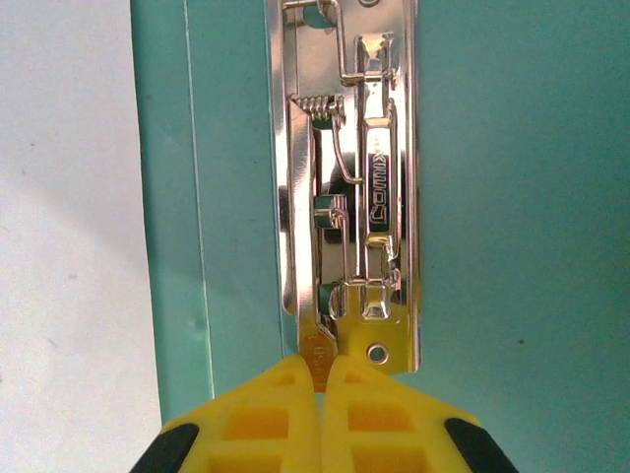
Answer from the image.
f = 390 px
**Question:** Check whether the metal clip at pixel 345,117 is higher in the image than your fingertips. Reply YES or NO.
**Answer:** YES

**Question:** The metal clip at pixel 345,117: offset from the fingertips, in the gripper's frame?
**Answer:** 0.005 meters right / 0.058 meters up / 0.024 meters forward

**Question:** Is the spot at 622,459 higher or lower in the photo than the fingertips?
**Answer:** lower

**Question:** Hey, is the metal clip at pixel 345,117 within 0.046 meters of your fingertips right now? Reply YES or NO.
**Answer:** NO

